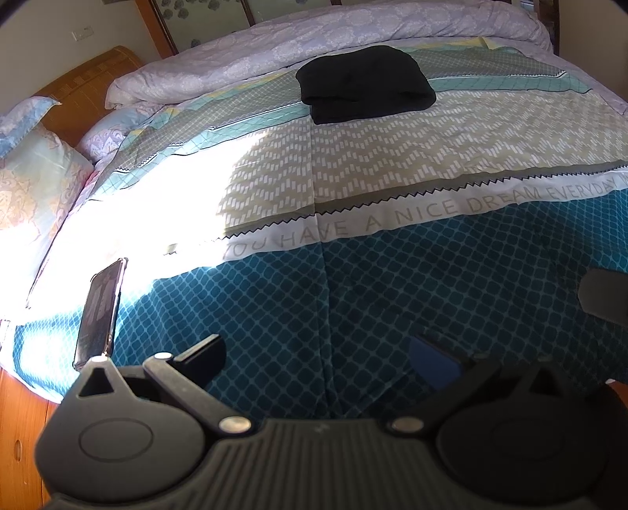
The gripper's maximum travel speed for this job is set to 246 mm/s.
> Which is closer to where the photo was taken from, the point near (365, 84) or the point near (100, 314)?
the point near (100, 314)
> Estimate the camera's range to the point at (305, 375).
7.4 inches
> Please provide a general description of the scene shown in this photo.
The photo shows a bed covered with a patterned sheet in blue, grey and white, with pillows near the wooden headboard on the left. A folded black cloth item rests towards the far side of the bed, and a dark phone-like object lies near the left edge. Bright light falls across the left part of the bed, and dark gripper parts are visible along the bottom of the view.
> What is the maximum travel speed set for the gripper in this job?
The maximum travel speed is set to 246 mm/s.
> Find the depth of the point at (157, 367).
3.2 inches
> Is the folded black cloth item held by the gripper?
No, it is not.
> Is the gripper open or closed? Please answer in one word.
Open
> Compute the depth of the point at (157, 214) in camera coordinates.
15.5 inches
